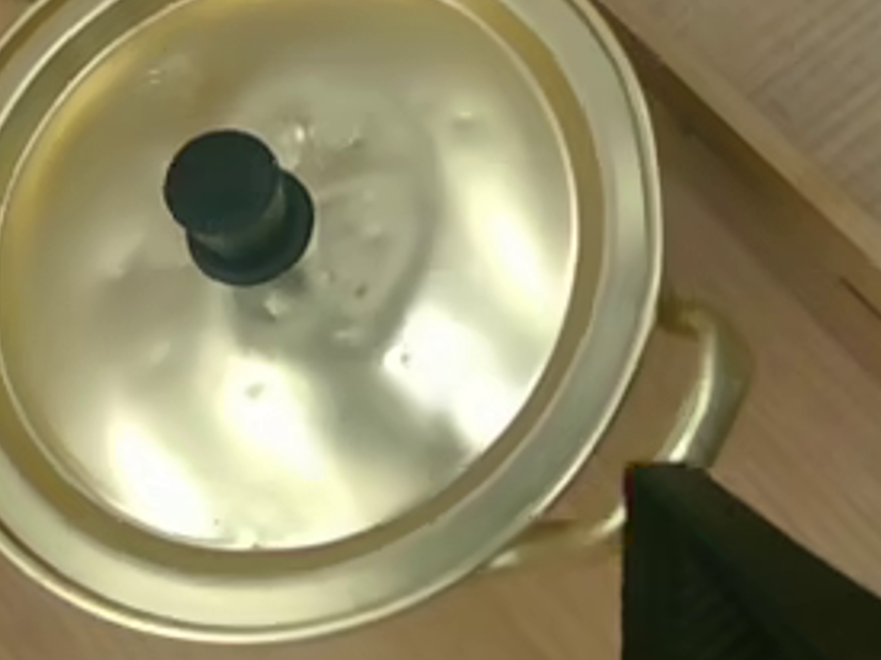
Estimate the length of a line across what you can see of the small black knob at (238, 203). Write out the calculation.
True size: about 3.3 cm
Opposite edges: (204, 135), (275, 276)
Size in pixels = sqrt((275 - 204)^2 + (276 - 135)^2) = 158 px
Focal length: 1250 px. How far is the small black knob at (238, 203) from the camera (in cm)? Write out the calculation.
Distance from the camera = focal length * true size / size in pixels = 1250 * 3.3 / 158 = 26.1 cm
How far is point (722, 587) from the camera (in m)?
0.09
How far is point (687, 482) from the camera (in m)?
0.11
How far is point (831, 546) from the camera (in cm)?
29.0
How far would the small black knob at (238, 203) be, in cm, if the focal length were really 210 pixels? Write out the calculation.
Distance from the camera = focal length * true size / size in pixels = 210 * 3.3 / 158 = 4.4 cm
